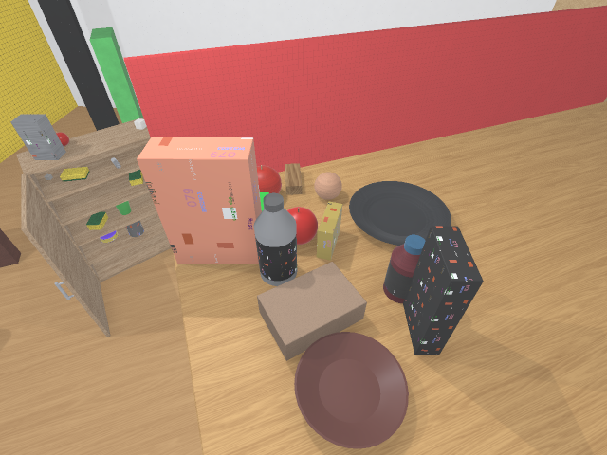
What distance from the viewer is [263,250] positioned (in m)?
0.535

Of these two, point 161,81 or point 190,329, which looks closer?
point 190,329

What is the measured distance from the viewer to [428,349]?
48.5 cm

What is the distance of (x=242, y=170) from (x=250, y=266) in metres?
0.208

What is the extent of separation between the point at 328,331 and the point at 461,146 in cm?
69.9

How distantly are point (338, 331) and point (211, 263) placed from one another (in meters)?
0.264

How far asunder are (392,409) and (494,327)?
22.5 cm

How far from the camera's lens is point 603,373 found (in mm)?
480

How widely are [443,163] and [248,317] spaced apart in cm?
63.7

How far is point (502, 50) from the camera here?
3.763 ft

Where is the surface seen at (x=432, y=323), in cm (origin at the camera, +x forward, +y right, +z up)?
(43.8, 16.8, -12.5)

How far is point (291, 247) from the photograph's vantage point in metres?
0.539

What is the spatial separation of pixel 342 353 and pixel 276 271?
0.542 ft

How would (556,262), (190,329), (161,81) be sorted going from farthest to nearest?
1. (161,81)
2. (556,262)
3. (190,329)

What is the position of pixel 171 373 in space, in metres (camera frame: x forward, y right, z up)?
(1.397, -0.547, -0.606)

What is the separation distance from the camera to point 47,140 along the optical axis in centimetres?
127.8

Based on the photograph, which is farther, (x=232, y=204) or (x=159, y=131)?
(x=159, y=131)

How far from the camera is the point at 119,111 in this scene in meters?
2.286

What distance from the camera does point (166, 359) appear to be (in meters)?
1.441

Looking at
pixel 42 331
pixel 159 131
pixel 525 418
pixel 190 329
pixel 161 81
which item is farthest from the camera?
pixel 42 331

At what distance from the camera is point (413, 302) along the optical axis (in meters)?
0.509

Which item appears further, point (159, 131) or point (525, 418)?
point (159, 131)

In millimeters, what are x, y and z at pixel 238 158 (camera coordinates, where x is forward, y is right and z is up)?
(470, -90, 96)
